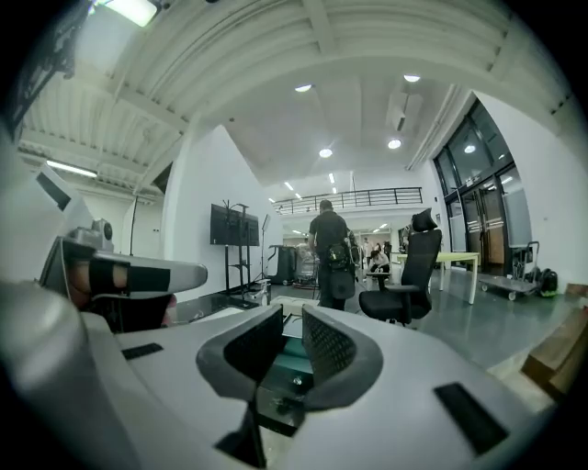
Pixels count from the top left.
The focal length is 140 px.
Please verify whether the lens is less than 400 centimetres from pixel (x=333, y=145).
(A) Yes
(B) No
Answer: (B) No
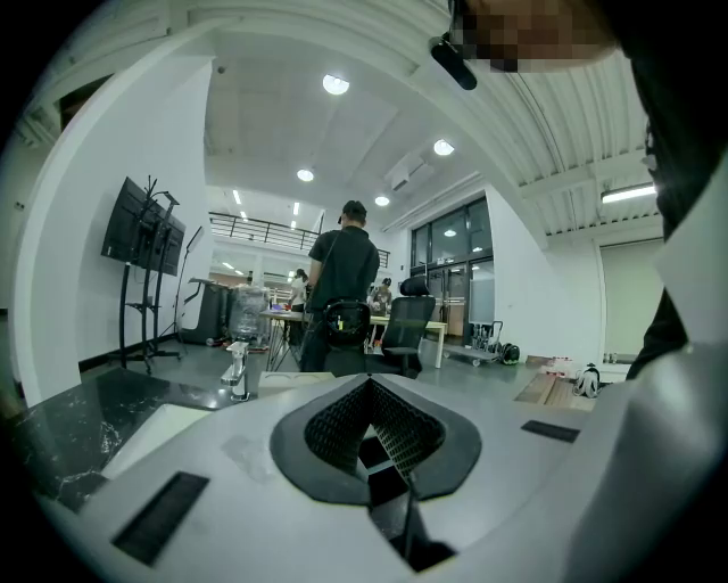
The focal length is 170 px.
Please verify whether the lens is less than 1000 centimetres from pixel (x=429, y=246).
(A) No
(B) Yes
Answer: (B) Yes
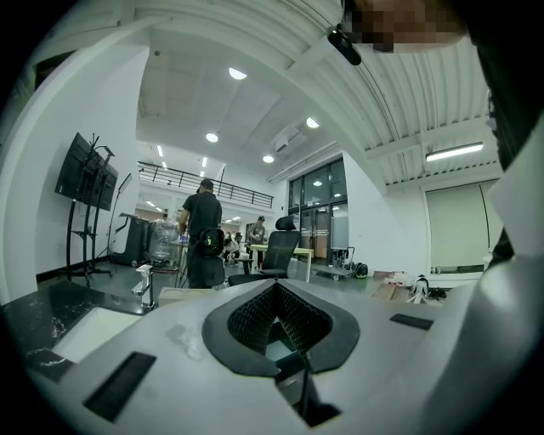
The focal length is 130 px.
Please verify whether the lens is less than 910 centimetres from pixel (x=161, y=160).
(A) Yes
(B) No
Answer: (A) Yes
